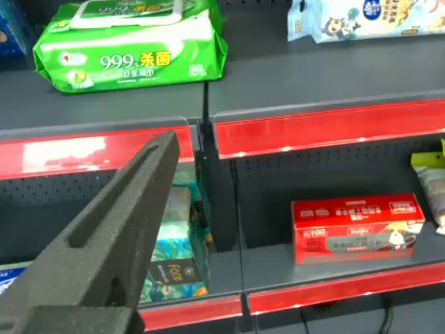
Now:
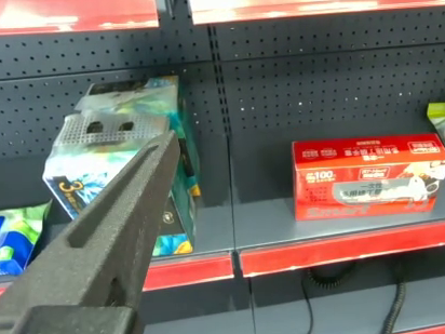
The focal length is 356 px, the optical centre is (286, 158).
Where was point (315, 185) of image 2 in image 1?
[311, 239]
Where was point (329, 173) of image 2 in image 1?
[323, 231]
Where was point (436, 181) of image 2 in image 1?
[413, 234]
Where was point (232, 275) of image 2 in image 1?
[241, 313]
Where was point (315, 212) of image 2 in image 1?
[312, 260]
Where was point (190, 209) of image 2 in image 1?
[205, 257]
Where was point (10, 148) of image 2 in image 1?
[46, 196]
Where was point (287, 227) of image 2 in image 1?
[288, 273]
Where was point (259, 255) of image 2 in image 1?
[264, 297]
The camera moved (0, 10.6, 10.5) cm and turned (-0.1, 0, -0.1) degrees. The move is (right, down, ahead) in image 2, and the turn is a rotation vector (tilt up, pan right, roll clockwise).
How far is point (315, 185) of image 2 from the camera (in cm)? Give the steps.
In image 1: (311, 239)
Lens distortion: small
With the camera's turn undone = (311, 239) rotated by (0.1, 0, 0.1) degrees = (311, 238)
Parallax in y = 238 − 185 = 53 px
Pixels from centre = 238 − 158 = 80 px
Depth = (focal length × move down − pixels from centre × move ahead) ÷ parallax = (356 × 10.6 − 80 × 10.5) ÷ 53 = (3773.6 − 840) ÷ 53 = 2933.6 ÷ 53 = 55.4 cm
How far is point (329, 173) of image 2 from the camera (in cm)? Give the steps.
In image 1: (323, 231)
Lens distortion: small
With the camera's turn undone = (323, 231) rotated by (0.1, 0, 0.1) degrees = (323, 230)
Parallax in y = 230 − 173 = 57 px
Pixels from centre = 230 − 158 = 72 px
Depth = (focal length × move down − pixels from centre × move ahead) ÷ parallax = (356 × 10.6 − 72 × 10.5) ÷ 57 = (3773.6 − 756) ÷ 57 = 3017.6 ÷ 57 = 52.9 cm
